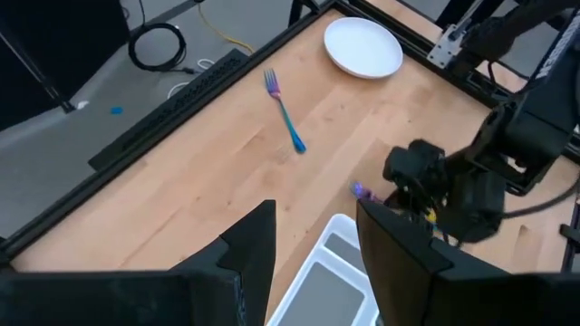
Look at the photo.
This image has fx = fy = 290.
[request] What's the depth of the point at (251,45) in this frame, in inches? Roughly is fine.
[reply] Somewhere near 73 in.
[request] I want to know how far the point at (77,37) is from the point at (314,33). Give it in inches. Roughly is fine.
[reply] Around 48 in, point to point.
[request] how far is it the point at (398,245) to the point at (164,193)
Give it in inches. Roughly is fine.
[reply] Close to 18 in.
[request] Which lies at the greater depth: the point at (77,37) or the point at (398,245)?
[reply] I think the point at (77,37).
